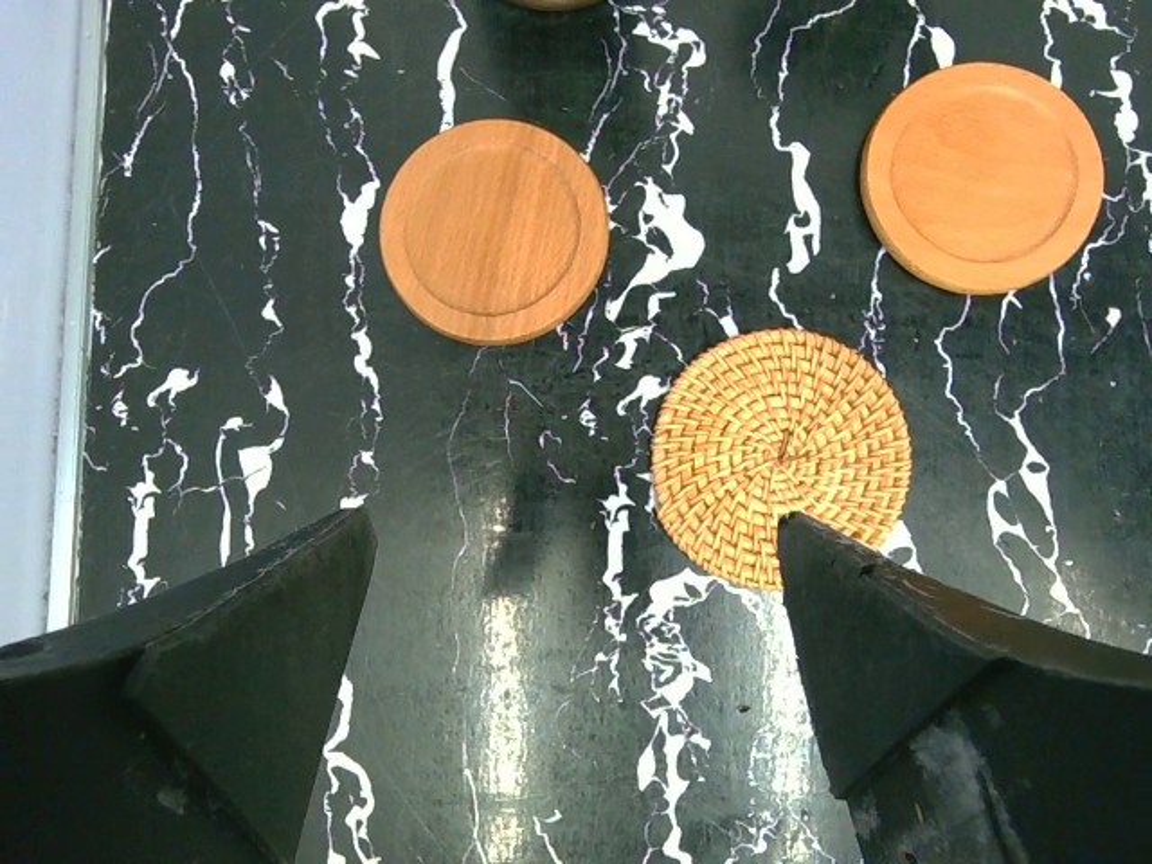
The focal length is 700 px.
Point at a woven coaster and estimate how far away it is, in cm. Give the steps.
Location: (782, 423)
Endpoints: (658, 505), (897, 402)
Span in the image = √((897 − 658)² + (505 − 402)²) = 260 px
True span ≈ 9.8 cm
Depth = focal length × true span ÷ span in the image = 700 × 9.8 ÷ 260 = 26.4 cm
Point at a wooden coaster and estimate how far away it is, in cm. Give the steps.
Location: (981, 170)
Endpoints: (861, 178), (1102, 178)
Span in the image = 1102 − 861 = 241 px
True span ≈ 9.1 cm
Depth = focal length × true span ÷ span in the image = 700 × 9.1 ÷ 241 = 26.4 cm
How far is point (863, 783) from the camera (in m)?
0.10
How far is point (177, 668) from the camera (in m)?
0.08
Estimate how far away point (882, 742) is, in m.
0.10
